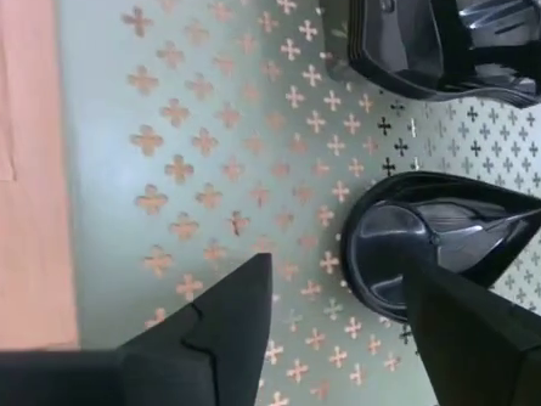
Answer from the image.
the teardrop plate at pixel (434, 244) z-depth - 14 centimetres
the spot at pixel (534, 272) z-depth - 19 centimetres
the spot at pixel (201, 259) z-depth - 11 centimetres
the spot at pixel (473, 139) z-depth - 17 centimetres
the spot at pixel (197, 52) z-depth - 12 centimetres
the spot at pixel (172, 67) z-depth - 11 centimetres
